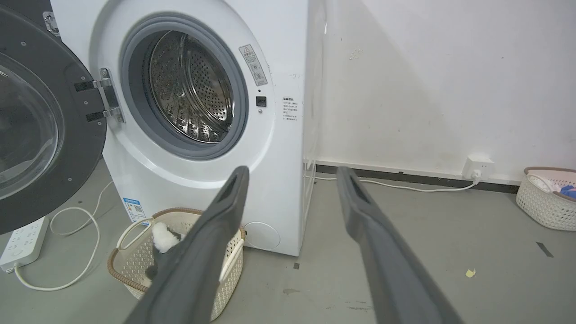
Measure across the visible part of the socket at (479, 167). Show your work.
True span ~ 11.3 cm
Edges: (464, 166), (493, 168)
Span in pixels = sqrt((493 - 464)**2 + (168 - 166)**2) = 29 px
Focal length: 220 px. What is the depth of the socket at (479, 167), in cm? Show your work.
Distance = focal length * true span / span in pixels = 220 * 11.3 / 29 = 85.7 cm
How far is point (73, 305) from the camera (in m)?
0.538
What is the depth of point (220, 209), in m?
0.083
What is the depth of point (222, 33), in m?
0.430
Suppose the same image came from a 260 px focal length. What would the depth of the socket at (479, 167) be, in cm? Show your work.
Distance = focal length * true span / span in pixels = 260 * 11.3 / 29 = 101.3 cm
